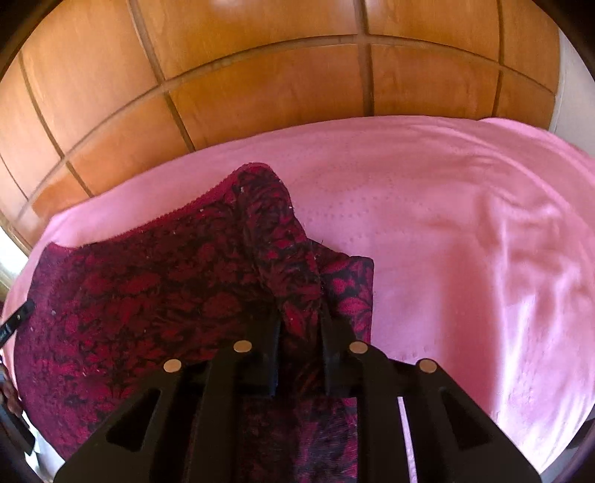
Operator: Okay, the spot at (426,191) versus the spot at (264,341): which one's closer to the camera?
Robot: the spot at (264,341)
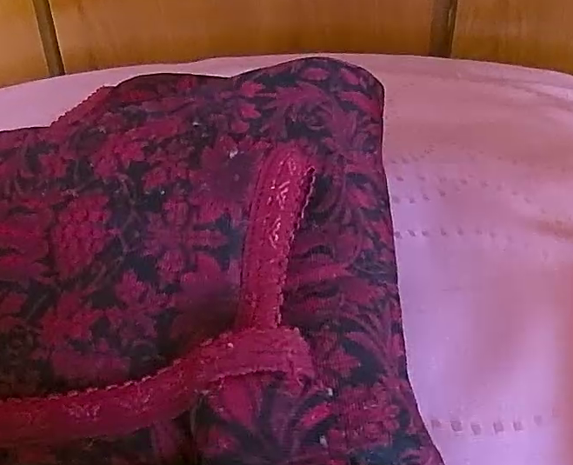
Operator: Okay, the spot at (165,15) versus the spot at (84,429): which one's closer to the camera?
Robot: the spot at (84,429)
